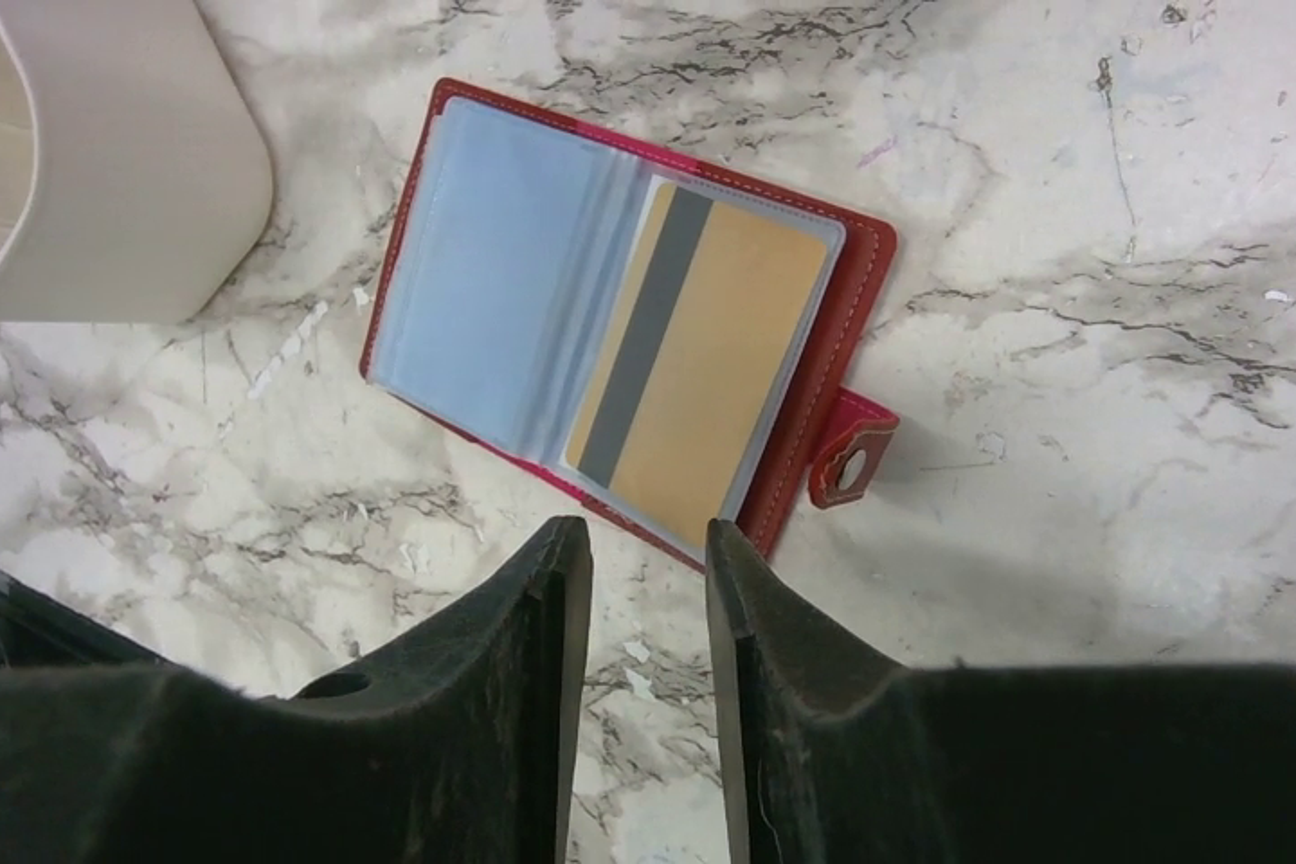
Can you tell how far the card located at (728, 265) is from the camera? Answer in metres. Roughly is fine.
about 0.20 metres
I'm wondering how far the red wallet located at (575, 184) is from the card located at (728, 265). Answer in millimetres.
about 54 millimetres
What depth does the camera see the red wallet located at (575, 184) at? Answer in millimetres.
about 221 millimetres
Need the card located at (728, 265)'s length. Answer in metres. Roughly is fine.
about 0.09 metres
